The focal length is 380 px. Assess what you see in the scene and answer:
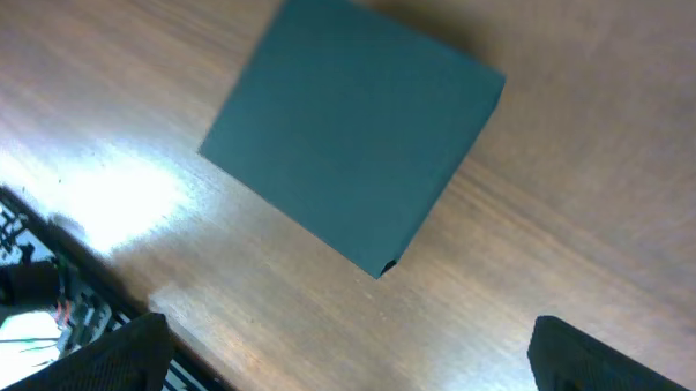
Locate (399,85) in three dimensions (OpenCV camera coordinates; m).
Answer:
(0.042, -0.088, 0.301)

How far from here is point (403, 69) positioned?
0.302 m

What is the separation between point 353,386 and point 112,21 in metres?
0.557

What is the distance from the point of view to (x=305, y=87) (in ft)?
1.065

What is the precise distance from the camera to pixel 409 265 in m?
0.374

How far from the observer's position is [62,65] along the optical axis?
1.736 feet

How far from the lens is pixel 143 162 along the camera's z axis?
47.8cm

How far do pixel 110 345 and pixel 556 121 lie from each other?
1.228ft

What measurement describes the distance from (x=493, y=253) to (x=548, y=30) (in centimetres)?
21.7

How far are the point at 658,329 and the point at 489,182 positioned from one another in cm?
18.4

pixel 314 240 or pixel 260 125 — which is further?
pixel 314 240

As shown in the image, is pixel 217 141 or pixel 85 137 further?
pixel 85 137

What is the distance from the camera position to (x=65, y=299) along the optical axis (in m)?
0.464

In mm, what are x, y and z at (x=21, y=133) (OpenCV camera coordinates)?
(-478, -91, 546)

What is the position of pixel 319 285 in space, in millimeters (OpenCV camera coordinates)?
(-31, 96, 401)

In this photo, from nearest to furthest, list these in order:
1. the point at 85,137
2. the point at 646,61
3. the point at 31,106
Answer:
the point at 646,61 → the point at 85,137 → the point at 31,106

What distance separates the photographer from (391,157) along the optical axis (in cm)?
30.0

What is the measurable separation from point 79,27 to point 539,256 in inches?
25.71

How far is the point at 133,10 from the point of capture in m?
0.497

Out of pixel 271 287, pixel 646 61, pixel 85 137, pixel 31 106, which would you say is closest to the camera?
pixel 646 61

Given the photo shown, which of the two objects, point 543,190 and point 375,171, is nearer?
point 375,171

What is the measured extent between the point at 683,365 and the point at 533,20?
328 mm

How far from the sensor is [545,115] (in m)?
0.346
